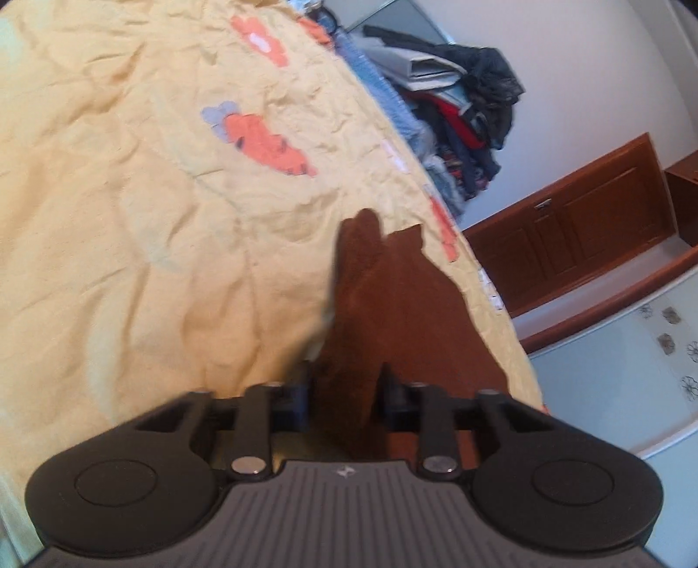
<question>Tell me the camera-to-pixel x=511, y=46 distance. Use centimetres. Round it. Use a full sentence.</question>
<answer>From the viewpoint of this photo, pixel x=511, y=46 is 149 centimeters away.</answer>
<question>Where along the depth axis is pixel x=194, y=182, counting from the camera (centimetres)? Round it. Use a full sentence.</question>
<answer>The z-distance from the camera to pixel x=194, y=182 is 14 centimeters.</answer>
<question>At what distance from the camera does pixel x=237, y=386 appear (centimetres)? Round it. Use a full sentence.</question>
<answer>The estimated depth of pixel x=237, y=386 from the camera is 12 centimeters.</answer>
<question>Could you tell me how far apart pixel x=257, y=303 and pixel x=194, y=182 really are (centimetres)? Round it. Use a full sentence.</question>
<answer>The estimated distance from pixel x=194, y=182 to pixel x=257, y=303 is 7 centimeters.</answer>
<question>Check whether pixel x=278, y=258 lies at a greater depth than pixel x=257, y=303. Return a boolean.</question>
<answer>True</answer>
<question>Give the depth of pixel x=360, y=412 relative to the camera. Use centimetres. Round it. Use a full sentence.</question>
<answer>In this image, the depth of pixel x=360, y=412 is roughly 13 centimeters.</answer>
